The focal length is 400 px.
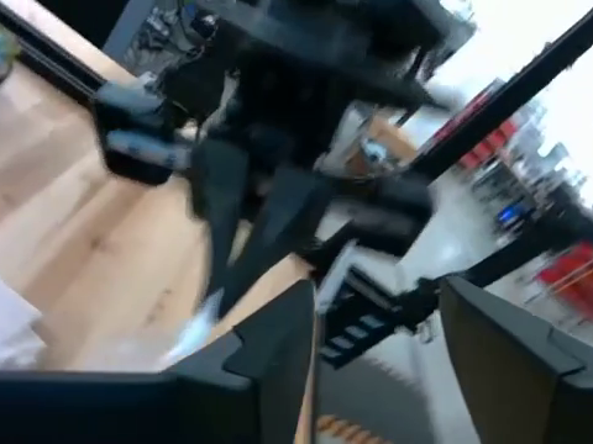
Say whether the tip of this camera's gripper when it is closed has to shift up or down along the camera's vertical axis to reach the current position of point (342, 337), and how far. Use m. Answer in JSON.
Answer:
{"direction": "down", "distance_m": 0.223}

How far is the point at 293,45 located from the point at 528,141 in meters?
5.001

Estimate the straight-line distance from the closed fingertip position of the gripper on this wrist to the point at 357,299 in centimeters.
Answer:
69.7

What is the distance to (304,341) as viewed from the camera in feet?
0.286

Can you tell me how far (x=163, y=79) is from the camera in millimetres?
608

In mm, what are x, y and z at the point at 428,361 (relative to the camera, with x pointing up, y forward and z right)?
(-842, 2320, 790)

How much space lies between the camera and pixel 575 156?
13.326ft

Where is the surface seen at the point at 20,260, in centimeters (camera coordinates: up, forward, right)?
(-3.8, 41.1, -26.5)

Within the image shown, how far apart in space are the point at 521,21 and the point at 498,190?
1.950 meters

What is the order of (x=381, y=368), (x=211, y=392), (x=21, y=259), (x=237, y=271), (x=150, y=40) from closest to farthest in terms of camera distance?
1. (x=211, y=392)
2. (x=237, y=271)
3. (x=21, y=259)
4. (x=381, y=368)
5. (x=150, y=40)

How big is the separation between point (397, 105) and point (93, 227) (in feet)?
1.361

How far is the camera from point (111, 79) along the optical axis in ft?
2.313

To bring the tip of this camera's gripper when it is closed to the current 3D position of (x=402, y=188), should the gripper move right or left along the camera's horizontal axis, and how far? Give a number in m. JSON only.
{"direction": "right", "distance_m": 0.038}

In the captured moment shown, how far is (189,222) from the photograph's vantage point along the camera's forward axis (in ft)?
2.007

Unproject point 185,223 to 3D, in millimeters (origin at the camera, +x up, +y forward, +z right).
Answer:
(-3, 606, -160)

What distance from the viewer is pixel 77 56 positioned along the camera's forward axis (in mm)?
687

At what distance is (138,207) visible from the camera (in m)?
0.566

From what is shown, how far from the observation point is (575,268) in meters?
4.223

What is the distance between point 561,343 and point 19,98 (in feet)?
2.156

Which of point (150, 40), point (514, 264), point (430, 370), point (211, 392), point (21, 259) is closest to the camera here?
point (211, 392)

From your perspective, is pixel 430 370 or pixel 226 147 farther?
pixel 430 370

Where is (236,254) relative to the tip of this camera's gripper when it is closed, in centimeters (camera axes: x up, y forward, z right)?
(0.5, 7.6, -4.8)

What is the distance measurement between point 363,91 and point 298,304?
142mm

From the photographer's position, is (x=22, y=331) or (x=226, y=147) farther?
(x=22, y=331)

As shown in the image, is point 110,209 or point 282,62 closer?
point 282,62

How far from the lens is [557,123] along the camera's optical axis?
4.117m

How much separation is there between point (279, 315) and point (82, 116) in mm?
634
